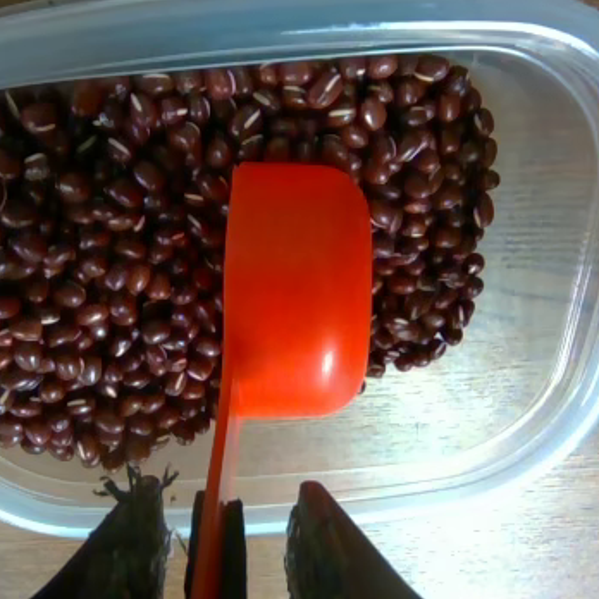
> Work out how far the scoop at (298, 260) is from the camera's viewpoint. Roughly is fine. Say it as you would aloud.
eleven centimetres
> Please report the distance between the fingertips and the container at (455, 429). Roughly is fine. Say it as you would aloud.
sixteen centimetres
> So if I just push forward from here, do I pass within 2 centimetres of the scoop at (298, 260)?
no
